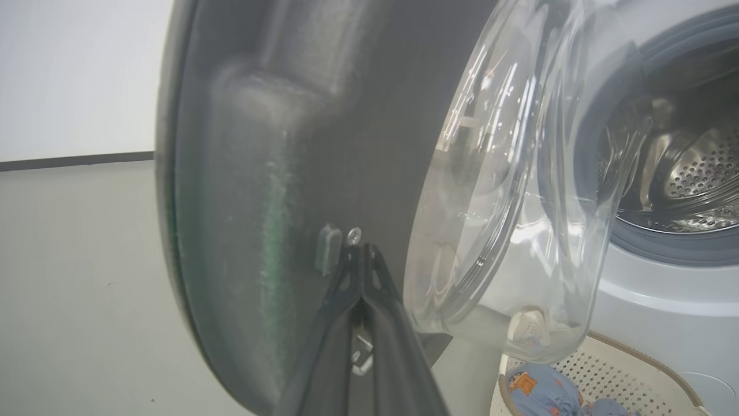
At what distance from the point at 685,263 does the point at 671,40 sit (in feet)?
1.028

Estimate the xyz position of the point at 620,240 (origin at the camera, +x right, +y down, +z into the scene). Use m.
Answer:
(0.391, 0.058, 0.430)

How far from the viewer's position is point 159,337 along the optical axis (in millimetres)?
572

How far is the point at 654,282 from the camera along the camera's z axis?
0.431m

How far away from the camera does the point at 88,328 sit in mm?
563

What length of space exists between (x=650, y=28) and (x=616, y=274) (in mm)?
362

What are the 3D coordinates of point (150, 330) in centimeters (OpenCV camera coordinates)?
(-44.0, 26.3, 57.6)

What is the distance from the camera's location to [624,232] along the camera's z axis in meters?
0.419

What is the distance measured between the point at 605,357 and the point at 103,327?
0.959 metres

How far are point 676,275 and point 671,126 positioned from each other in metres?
0.320

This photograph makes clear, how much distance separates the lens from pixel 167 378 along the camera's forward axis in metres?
0.510

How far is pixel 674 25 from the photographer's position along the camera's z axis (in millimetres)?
299

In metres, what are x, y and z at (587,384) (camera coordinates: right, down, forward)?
(0.407, 0.336, 0.510)

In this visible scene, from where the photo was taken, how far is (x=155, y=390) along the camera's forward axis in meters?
0.489

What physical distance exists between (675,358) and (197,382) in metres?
0.816

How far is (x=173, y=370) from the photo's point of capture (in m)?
0.522

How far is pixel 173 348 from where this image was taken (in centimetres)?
55.6
